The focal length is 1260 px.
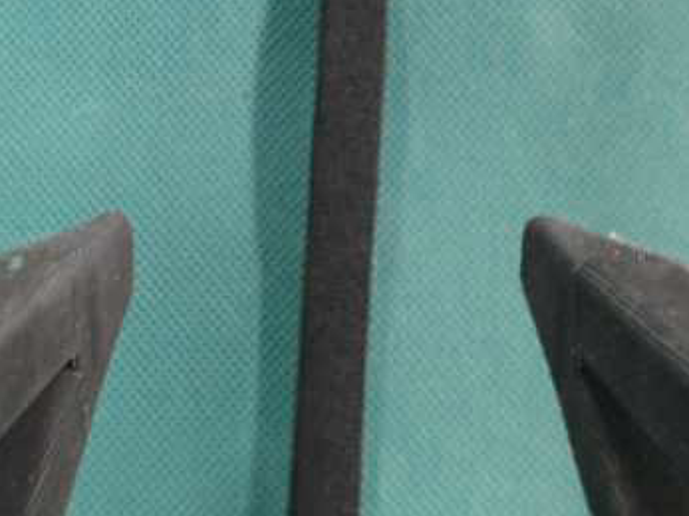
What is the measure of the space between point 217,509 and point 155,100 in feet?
0.230

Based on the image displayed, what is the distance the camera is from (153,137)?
0.216 metres

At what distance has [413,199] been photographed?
0.711 feet

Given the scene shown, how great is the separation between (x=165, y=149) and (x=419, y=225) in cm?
4.6

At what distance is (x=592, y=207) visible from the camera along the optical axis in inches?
8.59

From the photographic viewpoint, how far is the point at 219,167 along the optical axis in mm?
216

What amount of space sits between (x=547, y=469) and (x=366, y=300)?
0.042 metres

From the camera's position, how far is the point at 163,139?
21.6 centimetres

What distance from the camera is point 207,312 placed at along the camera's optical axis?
0.213 meters

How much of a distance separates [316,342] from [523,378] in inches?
1.43

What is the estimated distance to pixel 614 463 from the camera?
5.16 inches

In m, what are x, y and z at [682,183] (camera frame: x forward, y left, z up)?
(0.220, -0.058, 0.013)

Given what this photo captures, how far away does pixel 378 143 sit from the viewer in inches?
8.26

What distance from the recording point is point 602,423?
0.433 ft

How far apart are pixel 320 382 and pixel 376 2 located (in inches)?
2.50

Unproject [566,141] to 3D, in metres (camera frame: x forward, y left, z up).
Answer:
(0.219, -0.038, 0.020)

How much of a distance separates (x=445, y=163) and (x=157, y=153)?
0.050 metres

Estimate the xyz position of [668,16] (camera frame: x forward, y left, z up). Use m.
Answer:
(0.223, -0.057, 0.043)
